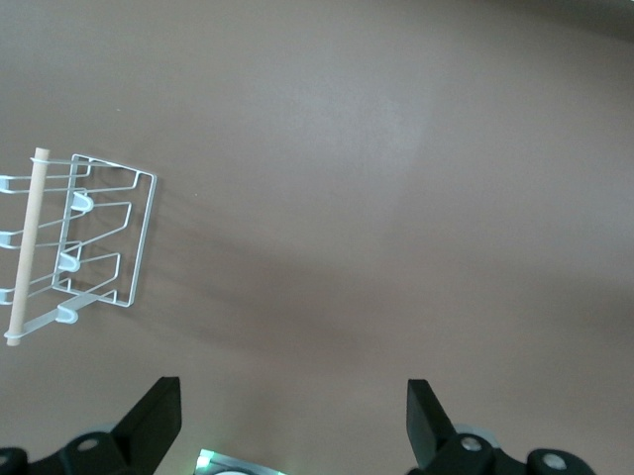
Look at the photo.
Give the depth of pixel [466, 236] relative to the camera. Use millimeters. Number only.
620
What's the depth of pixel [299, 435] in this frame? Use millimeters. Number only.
687
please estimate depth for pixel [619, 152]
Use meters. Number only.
0.59
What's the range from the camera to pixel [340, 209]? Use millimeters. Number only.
616
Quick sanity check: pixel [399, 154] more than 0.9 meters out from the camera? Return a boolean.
False
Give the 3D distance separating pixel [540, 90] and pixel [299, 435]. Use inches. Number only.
27
